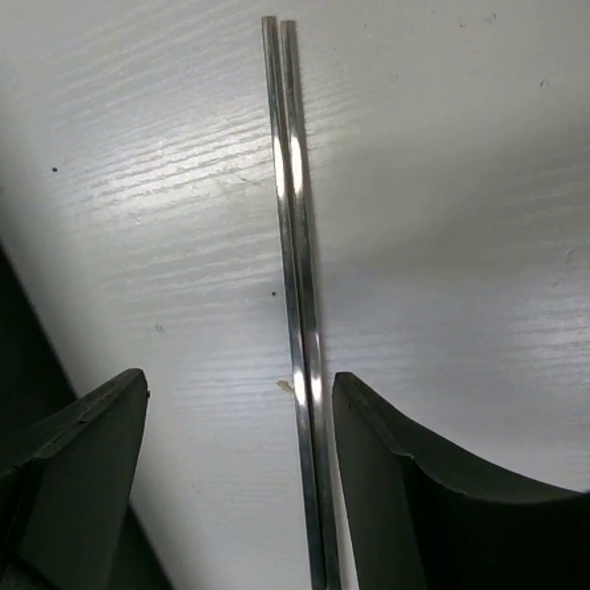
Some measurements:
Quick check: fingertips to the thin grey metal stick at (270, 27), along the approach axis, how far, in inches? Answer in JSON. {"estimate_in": 3.6}
